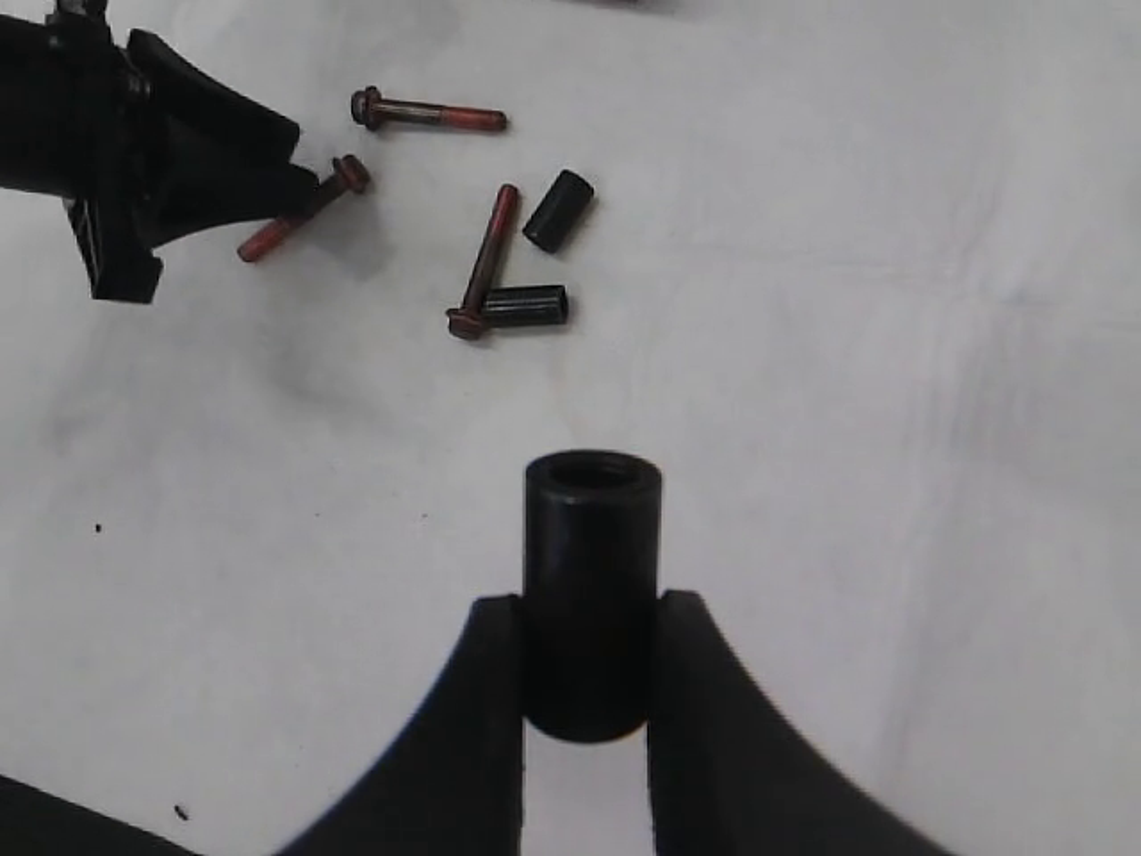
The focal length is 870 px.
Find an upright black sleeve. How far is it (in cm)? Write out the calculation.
Location: (592, 519)
Edge pixels: (577, 742), (591, 450)
Size in the image = √((591 - 577)² + (742 - 450)²) = 292 px
Physical size ≈ 3.8 cm
Distance from the camera = focal length × physical size / size in the image = 870 × 3.8 / 292 = 11.3 cm
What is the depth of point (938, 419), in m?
0.351
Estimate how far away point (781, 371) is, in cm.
36.8
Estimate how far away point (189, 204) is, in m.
0.341
